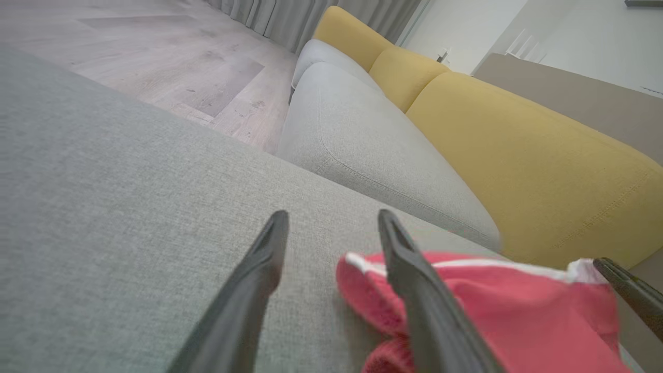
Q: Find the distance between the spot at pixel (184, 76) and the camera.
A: 1132 mm
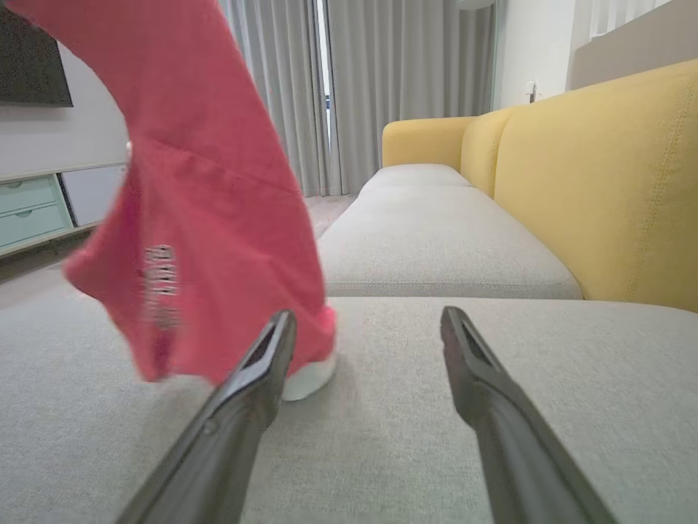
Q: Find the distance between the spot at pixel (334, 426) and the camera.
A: 251 mm
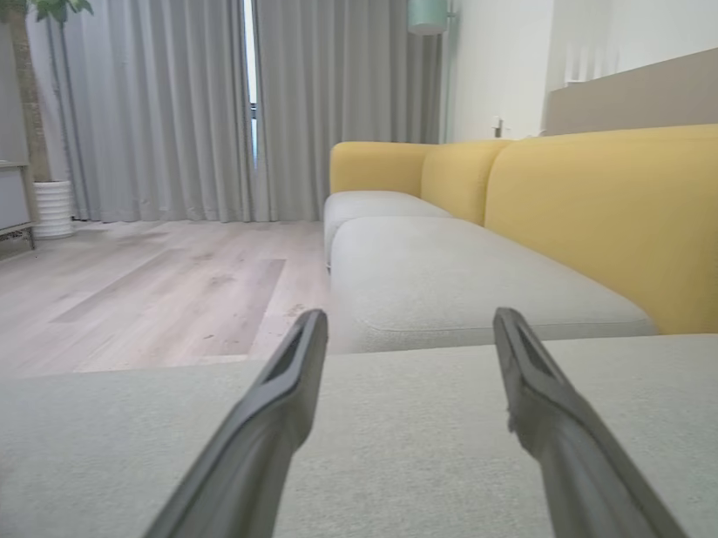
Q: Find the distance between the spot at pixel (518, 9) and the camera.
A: 2059 mm
